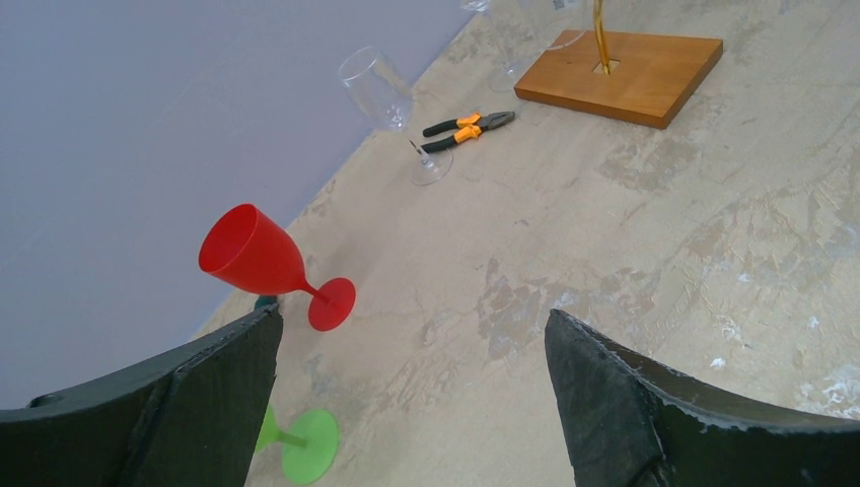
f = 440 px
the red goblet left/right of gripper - left
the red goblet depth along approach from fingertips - 194 millimeters
